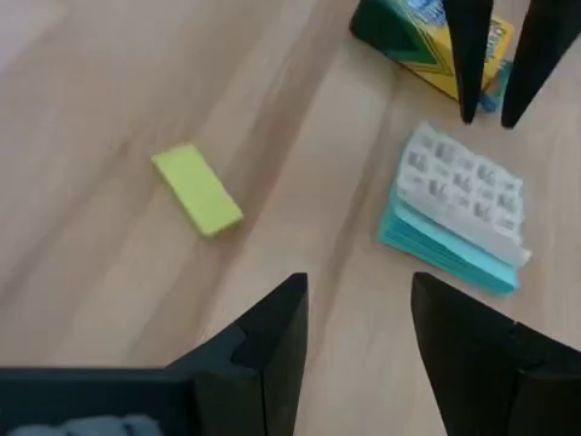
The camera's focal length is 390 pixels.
To point right at the tiny yellow block, I need to shift 67 mm to the left and 6 mm up.
Only counting the approach direction, the yellow-green crayon box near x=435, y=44 is forward of the fingertip plane by 173 mm.
Compared with the jaws, the yellow-green crayon box is off to the right.
The axial distance from the jaws to the tiny yellow block is 74 mm.
In the end effector frame, the vertical misalignment between the approach axis and the yellow-green crayon box is 73 mm up.
